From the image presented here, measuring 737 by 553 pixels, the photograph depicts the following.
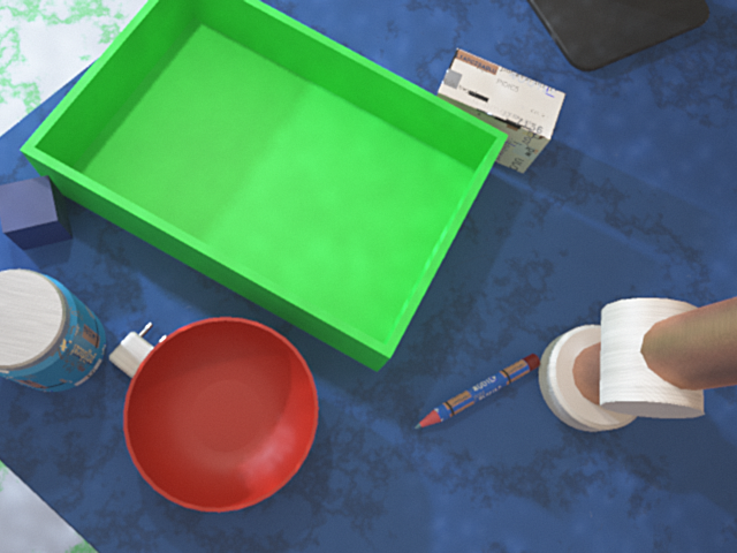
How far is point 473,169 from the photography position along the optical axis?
2.296ft

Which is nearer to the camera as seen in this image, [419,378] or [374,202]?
[419,378]

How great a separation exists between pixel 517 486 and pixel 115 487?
0.371m

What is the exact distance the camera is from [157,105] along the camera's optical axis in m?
0.671

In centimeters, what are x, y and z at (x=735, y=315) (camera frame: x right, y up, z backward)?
(24.4, -2.6, -42.3)

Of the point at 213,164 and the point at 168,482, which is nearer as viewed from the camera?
the point at 168,482

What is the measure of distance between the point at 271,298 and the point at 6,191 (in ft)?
0.865

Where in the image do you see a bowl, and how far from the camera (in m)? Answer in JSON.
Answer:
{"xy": [220, 414], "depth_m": 0.582}

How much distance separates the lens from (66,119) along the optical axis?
58.5 centimetres

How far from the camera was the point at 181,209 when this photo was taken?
0.639 meters

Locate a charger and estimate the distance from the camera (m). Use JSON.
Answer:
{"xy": [133, 351], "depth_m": 0.574}

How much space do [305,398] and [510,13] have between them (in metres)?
0.535

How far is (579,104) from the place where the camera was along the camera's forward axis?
0.750 m

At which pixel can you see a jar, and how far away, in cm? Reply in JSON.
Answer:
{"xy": [30, 331], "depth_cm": 47.4}

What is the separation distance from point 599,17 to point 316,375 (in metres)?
0.561

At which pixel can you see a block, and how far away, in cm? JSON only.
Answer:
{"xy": [33, 212], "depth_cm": 57.2}

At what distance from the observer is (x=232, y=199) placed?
2.131 ft

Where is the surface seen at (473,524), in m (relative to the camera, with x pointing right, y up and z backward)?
(0.098, -0.231, -0.588)

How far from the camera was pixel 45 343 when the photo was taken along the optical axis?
47.3cm

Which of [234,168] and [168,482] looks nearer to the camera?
[168,482]

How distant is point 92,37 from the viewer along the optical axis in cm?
140.4
